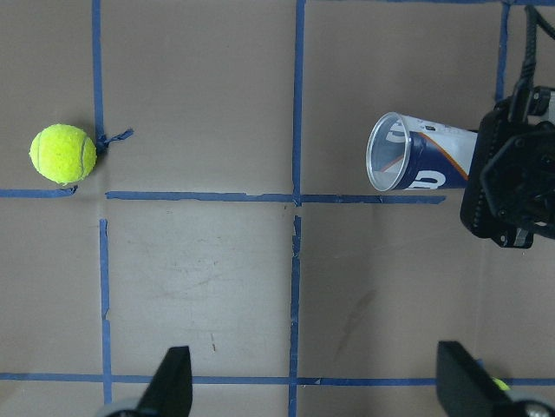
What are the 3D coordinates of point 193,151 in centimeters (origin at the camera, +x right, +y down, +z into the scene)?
(-10.7, -6.8, 48.9)

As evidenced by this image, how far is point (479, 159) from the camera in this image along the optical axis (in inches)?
13.12

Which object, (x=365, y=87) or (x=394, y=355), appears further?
(x=394, y=355)

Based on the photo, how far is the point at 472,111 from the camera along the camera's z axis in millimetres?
487

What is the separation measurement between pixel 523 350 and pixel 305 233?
327 mm

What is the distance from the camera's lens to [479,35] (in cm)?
47.6

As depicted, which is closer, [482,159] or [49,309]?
[482,159]

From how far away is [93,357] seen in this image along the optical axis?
20.41 inches

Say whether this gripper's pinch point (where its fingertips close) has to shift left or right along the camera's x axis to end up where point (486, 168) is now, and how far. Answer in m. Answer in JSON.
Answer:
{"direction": "right", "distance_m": 0.132}

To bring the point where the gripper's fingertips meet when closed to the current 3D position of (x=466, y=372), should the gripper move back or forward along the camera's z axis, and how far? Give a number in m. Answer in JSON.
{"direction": "back", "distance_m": 0.037}

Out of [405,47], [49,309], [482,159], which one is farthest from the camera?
[49,309]

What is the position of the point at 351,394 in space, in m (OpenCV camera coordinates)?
(0.093, 0.246, 0.528)

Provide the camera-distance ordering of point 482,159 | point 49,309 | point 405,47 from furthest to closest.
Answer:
point 49,309 → point 405,47 → point 482,159

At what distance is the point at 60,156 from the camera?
430 millimetres

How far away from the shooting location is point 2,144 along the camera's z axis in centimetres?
48.5

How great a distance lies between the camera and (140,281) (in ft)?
1.664

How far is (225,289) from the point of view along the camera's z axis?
51.0cm

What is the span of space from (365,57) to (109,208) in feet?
1.185

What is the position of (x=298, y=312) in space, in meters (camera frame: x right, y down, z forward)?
(0.022, 0.134, 0.514)

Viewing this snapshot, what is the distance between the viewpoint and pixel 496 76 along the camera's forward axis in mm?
482

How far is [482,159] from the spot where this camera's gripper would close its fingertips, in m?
0.249

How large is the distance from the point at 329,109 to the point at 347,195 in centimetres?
10.6

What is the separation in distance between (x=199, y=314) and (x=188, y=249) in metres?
0.086

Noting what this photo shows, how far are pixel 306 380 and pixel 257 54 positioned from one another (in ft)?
1.360

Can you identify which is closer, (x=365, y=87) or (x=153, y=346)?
(x=365, y=87)

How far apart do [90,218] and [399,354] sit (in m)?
0.429

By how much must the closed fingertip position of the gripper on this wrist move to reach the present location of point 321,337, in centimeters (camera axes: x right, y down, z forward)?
(4.0, 10.9, 35.8)
